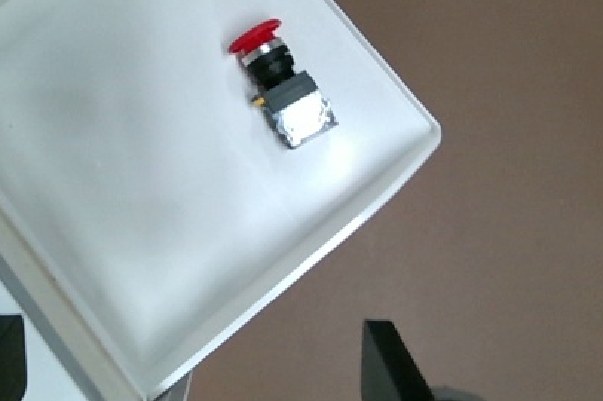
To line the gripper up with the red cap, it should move 3 centimeters right and 9 centimeters up.
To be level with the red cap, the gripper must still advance 21 centimeters.
